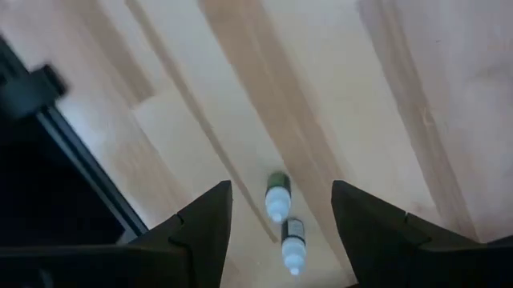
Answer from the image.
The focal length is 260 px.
Q: Teleop check: in the wrist view, should I jog up or down to line up with the white cap at x=278, y=200, and how far? Reply in plain English.
A: For the arm to point straight at the white cap at x=278, y=200, its up/down shift in the gripper's own frame is 42 mm down.
Q: Distance from the jaw tips to the white cap at x=278, y=200 along the approach axis? Reply in plain English.
A: For the fingertips to be even with the white cap at x=278, y=200, the arm must advance 57 mm.
